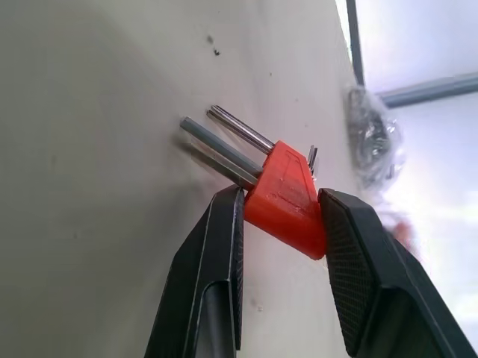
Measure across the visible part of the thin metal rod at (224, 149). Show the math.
Physical size ≈ 3.3 cm
Edges: (181, 120), (260, 174)
Size in pixels = sqrt((260 - 181)^2 + (174 - 120)^2) = 96 px
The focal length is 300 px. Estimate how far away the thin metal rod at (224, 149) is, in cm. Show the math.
Distance from the camera = focal length * physical size / size in pixels = 300 * 3.3 / 96 = 10.3 cm
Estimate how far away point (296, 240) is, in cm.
8.9
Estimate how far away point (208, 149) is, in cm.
10.6
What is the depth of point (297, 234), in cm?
8.8
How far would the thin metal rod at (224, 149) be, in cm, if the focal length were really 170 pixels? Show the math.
Distance from the camera = focal length * physical size / size in pixels = 170 * 3.3 / 96 = 5.8 cm
